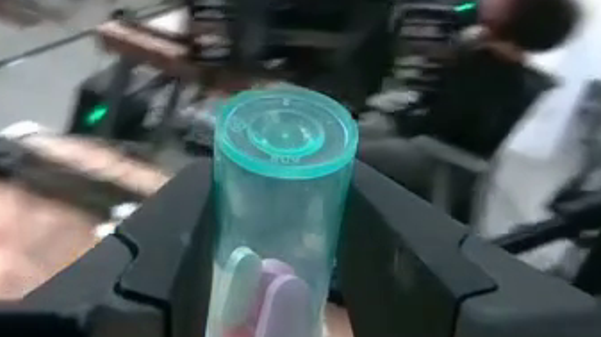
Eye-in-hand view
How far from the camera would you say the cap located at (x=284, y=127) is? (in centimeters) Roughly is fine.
roughly 10 centimeters
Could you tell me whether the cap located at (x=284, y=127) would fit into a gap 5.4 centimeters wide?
yep
